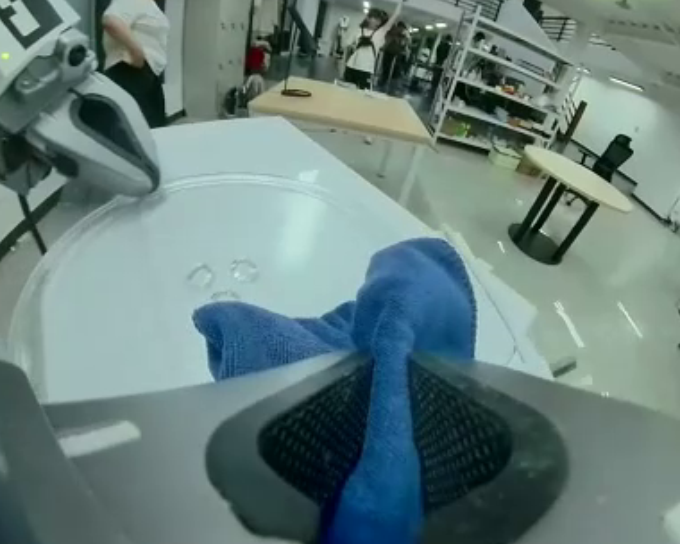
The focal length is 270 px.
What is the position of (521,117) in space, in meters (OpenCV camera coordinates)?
(2.925, -2.480, 3.255)

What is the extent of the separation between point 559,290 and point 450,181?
1.59 m

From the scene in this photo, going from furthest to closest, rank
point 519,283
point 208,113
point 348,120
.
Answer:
1. point 208,113
2. point 519,283
3. point 348,120

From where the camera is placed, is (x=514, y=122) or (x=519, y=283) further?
(x=514, y=122)

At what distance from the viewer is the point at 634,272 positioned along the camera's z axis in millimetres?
1913

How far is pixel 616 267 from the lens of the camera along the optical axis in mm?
1953

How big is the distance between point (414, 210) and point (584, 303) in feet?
5.31

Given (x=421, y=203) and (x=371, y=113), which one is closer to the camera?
(x=371, y=113)

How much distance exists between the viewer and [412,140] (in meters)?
1.29

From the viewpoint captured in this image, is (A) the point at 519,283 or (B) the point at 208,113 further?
(B) the point at 208,113

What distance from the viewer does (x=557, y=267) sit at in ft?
6.12

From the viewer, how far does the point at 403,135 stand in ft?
4.19

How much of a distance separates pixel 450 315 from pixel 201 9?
11.418ft

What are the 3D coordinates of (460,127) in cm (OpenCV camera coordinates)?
(169.1, -204.5, 320.6)

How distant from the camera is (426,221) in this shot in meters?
2.05

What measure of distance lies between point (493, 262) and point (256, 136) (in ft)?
6.46

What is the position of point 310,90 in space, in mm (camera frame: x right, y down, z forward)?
(-240, -1178, 1541)

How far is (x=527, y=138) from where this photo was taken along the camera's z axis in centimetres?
337.8

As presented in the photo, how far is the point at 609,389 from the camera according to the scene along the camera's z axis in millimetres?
1168

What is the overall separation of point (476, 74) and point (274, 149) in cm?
389.0

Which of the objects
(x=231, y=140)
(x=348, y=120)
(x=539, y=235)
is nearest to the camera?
(x=231, y=140)

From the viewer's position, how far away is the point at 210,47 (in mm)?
2173

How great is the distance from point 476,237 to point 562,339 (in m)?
1.03
